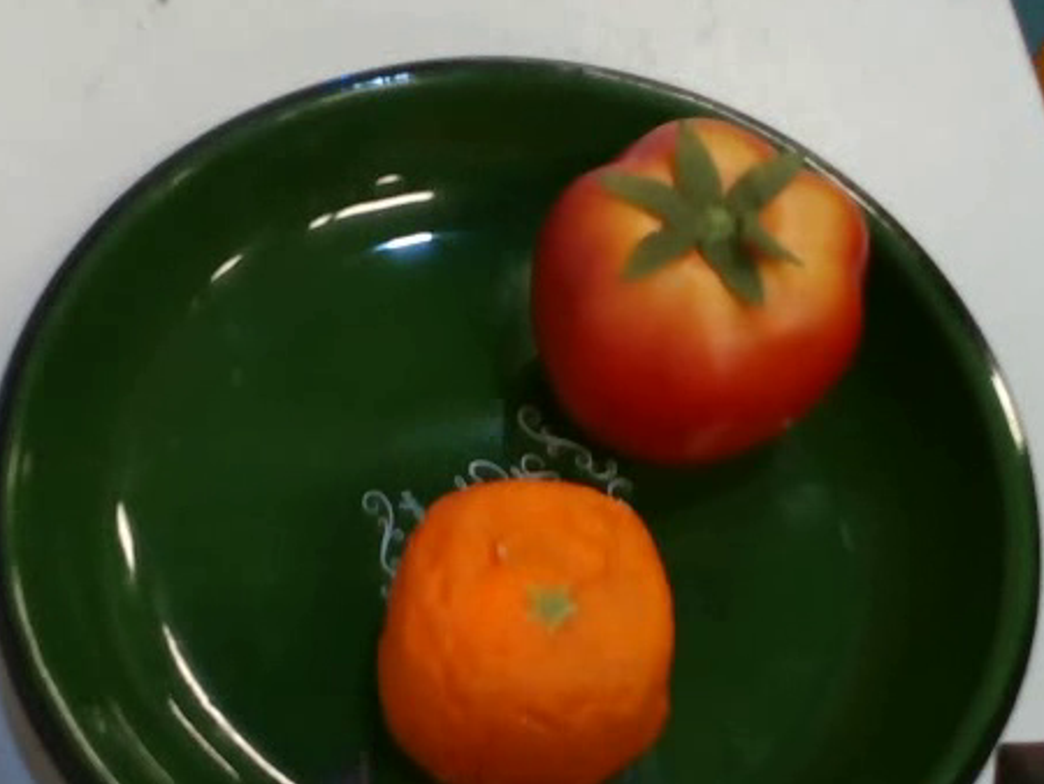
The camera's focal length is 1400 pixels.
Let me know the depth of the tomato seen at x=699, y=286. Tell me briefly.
Around 28.7 centimeters.

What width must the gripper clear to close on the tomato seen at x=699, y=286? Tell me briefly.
7.0 centimeters or so.

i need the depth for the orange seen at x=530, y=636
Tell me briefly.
The orange seen at x=530, y=636 sits about 26.7 centimeters away.

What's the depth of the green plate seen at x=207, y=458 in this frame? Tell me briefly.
33.5 centimeters.

